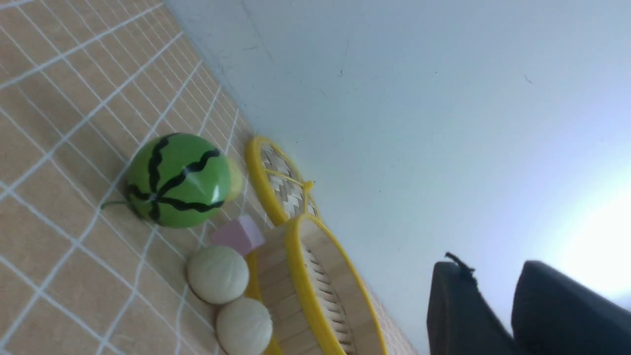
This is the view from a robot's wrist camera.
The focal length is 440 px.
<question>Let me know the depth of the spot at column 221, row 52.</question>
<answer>720 mm</answer>
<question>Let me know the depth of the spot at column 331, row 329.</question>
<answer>416 mm</answer>
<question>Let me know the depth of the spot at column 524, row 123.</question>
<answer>794 mm</answer>
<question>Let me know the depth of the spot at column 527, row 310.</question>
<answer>105 mm</answer>
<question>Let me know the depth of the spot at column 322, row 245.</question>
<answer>609 mm</answer>
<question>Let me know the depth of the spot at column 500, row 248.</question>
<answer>929 mm</answer>
